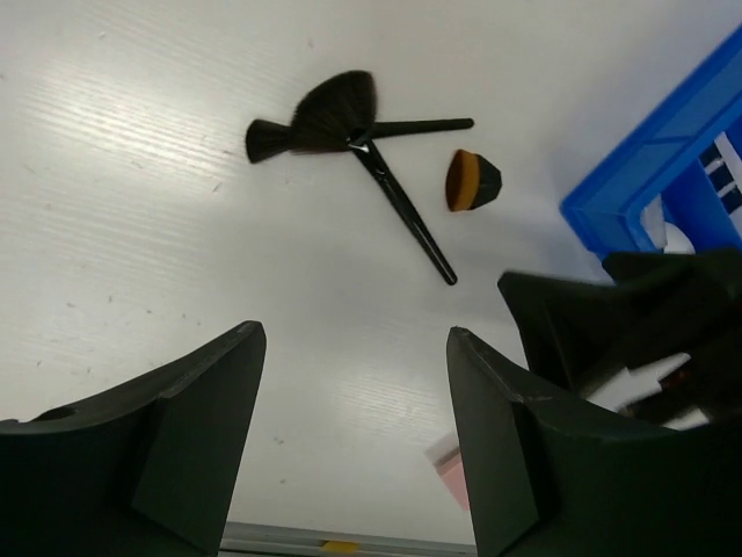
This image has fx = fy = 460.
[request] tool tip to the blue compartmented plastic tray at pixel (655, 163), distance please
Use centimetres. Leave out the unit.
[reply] 31.0
